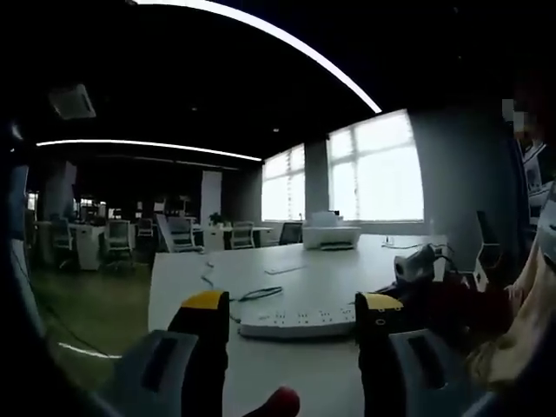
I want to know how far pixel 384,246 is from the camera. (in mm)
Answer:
1246 mm
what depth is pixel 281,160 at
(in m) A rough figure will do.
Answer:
4.53 m
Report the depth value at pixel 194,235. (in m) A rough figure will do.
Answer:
2.92 m
